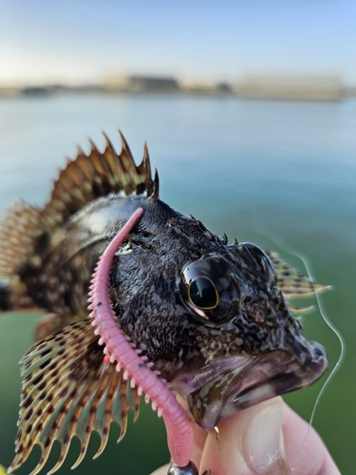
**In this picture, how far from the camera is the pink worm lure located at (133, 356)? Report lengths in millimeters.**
100 millimeters

